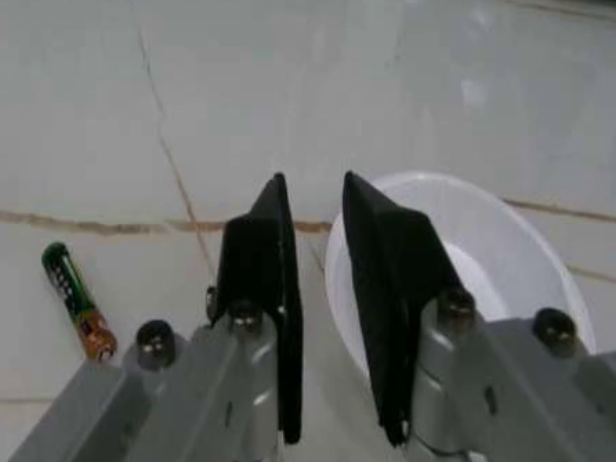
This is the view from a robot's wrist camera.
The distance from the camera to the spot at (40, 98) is 8.9 in.
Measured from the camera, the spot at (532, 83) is 11.9 in away.
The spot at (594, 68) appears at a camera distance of 12.9 in.
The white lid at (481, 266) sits 7.3 in from the camera.
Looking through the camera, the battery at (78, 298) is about 6.0 in away.
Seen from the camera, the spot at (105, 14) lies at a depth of 11.2 in.
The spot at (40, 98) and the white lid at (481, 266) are 8.9 in apart.
